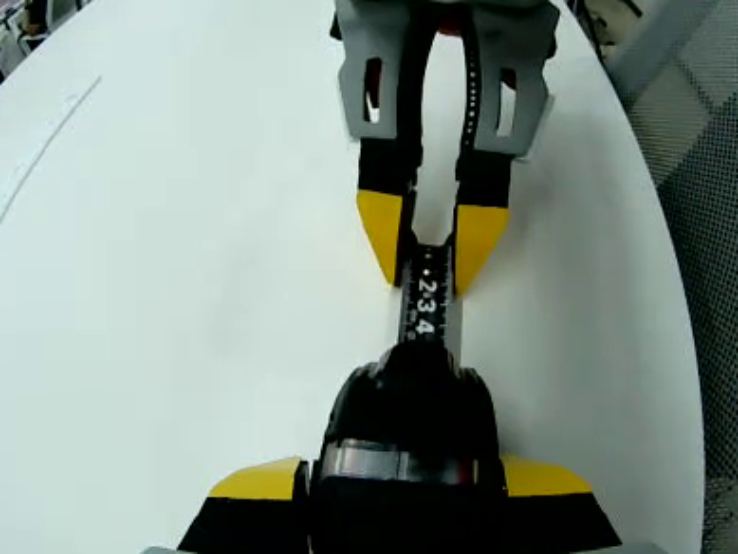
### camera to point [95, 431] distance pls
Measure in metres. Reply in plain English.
Point [95, 431] has a depth from the camera of 0.181 m.

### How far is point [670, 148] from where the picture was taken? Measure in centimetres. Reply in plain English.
Relative to the camera, point [670, 148] sits at a depth of 23.3 cm.

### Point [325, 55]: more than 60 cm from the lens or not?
no

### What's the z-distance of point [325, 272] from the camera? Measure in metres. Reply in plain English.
From the lens, point [325, 272] is about 0.210 m away.

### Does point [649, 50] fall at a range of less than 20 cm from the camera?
no

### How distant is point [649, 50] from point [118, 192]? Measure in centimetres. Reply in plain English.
From point [118, 192] to point [649, 50] it is 47.3 cm.

